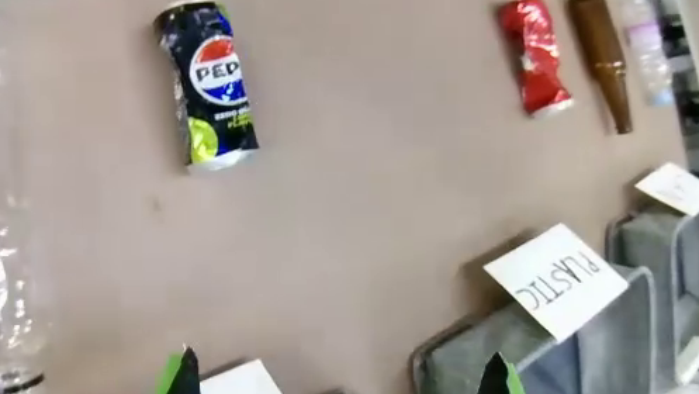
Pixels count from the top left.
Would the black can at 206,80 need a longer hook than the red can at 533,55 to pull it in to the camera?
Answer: no
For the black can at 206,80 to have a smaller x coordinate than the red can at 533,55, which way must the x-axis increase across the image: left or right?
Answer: right
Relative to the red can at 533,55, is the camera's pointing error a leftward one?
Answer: yes
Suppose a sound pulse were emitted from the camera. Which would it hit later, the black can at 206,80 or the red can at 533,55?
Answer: the red can
